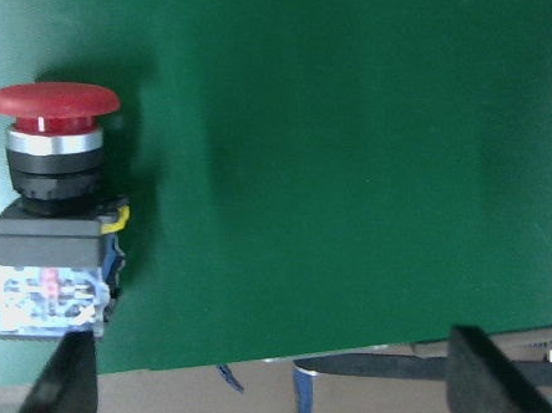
Operator: Is the robot's tool lined up with the red button, allowing 40 millimeters of error? (yes/no)
Robot: No
Operator: How far ahead of the fingertips is the red button, measured along the gripper's pointing direction? Measure in mm.
Robot: 16 millimeters
